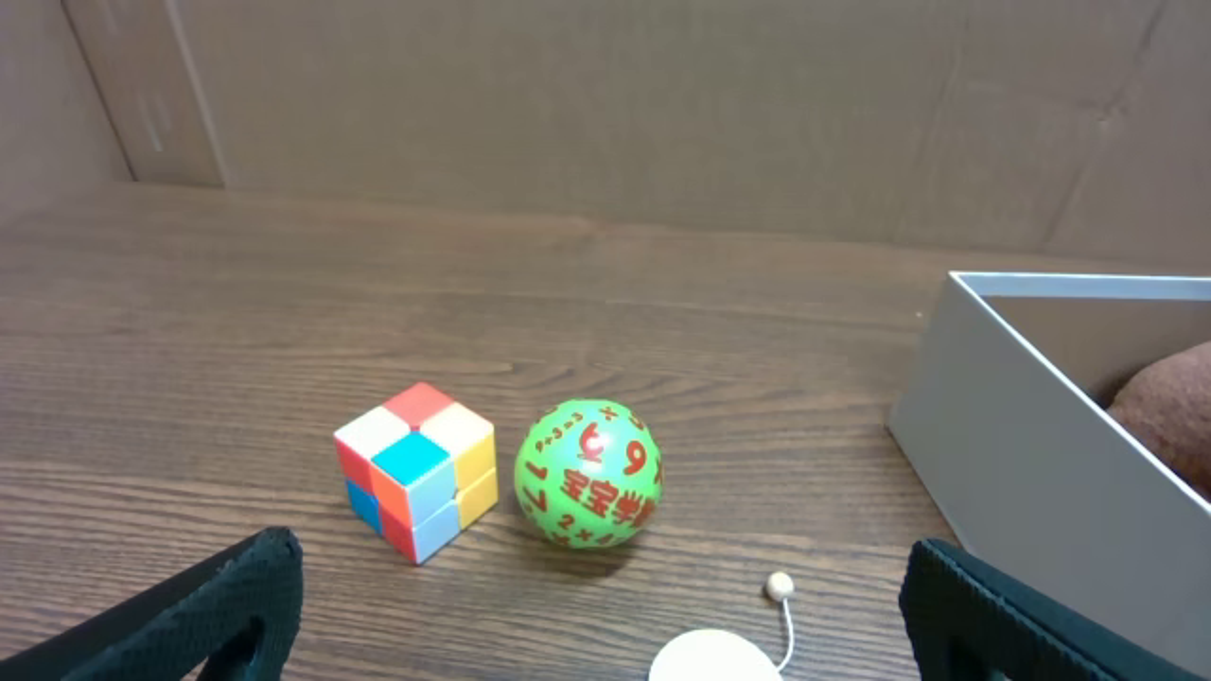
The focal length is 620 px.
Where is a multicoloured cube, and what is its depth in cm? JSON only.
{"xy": [419, 445], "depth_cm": 26.1}
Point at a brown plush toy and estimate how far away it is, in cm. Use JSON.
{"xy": [1162, 400], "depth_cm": 29.7}
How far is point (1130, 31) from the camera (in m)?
0.48
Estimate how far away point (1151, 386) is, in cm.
30.3
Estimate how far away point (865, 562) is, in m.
0.28
